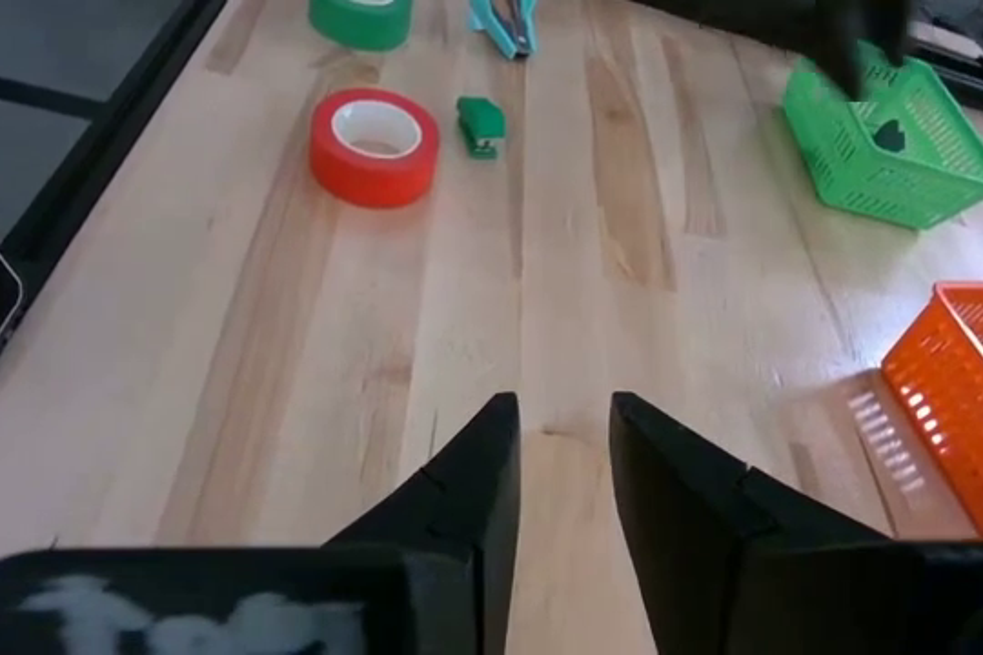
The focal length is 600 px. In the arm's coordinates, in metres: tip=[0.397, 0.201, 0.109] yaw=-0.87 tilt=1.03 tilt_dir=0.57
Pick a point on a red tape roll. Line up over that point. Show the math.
Red tape roll: pixel (372, 130)
Going straight down, the gripper lands at: (475, 590)
Error right in the image ≈ -0.065 m
Error up in the image ≈ 0.202 m
Image right, in the arm's axes = (cos(yaw), sin(yaw)) = (cos(-0.87), sin(-0.87)) = (0.645, -0.764)
Image up, in the arm's axes = (-sin(yaw), cos(yaw)) = (0.764, 0.645)
Move = error right × image right + error up × image up = -0.065 × (0.645, -0.764) + 0.202 × (0.764, 0.645) = (0.112, 0.180) m
Target = tip + move = (0.397, 0.201) + (0.112, 0.180) = (0.509, 0.381) m
Distance to move = √(0.112² + 0.180²) = 0.212 m
Lined up before the move (within 0.02 m)? 0.212 ≥ 0.02, so no
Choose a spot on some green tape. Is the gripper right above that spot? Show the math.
Green tape: pixel (372, 35)
Going straight down, the gripper lands at: (475, 590)
Error right in the image ≈ -0.080 m
Error up in the image ≈ 0.303 m
Image right, in the arm's axes = (cos(yaw), sin(yaw)) = (cos(-0.87), sin(-0.87)) = (0.645, -0.764)
Image up, in the arm's axes = (-sin(yaw), cos(yaw)) = (0.764, 0.645)
Move = error right × image right + error up × image up = -0.080 × (0.645, -0.764) + 0.303 × (0.764, 0.645) = (0.180, 0.257) m
Target = tip + move = (0.397, 0.201) + (0.180, 0.257) = (0.577, 0.458) m
Distance to move = √(0.180² + 0.257²) = 0.314 m
Lined up (within 0.02 m)? 0.314 ≥ 0.02, so no
